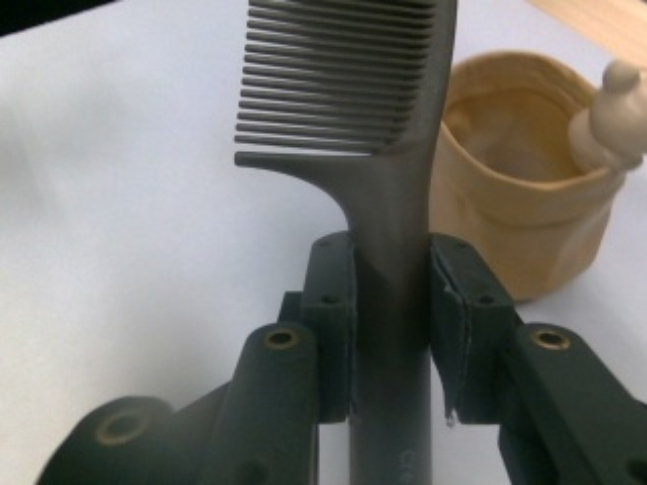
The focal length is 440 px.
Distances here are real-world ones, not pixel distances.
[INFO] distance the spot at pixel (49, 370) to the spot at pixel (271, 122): 18.9 centimeters.
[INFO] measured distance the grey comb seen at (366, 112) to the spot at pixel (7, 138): 32.1 centimeters.
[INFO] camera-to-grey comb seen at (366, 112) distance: 8.4 centimeters.
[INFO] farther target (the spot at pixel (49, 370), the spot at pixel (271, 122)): The spot at pixel (49, 370).
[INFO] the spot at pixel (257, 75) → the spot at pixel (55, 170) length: 25.1 centimeters.
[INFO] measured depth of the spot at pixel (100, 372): 20.7 centimeters.
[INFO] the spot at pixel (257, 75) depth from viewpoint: 8.9 centimeters.
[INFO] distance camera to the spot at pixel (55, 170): 28.6 centimeters.
